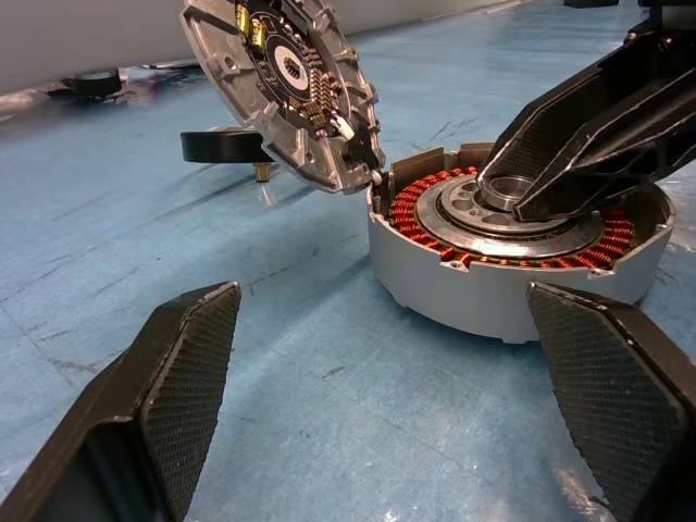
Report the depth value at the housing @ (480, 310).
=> About 11.8 centimetres.
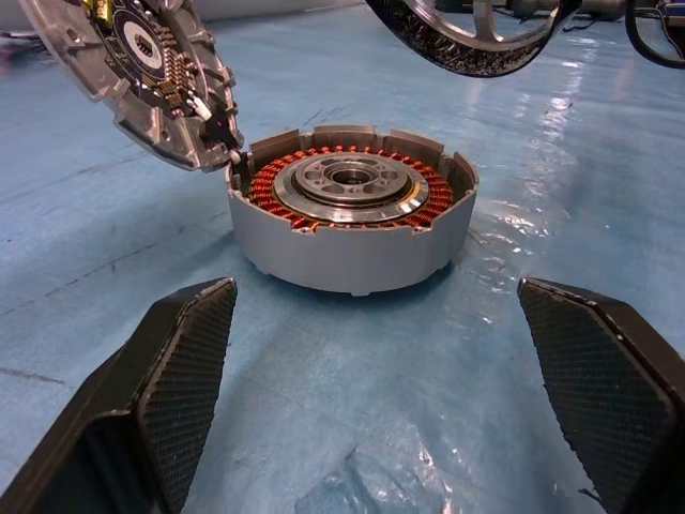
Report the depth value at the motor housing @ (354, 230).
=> About 12.1 centimetres.
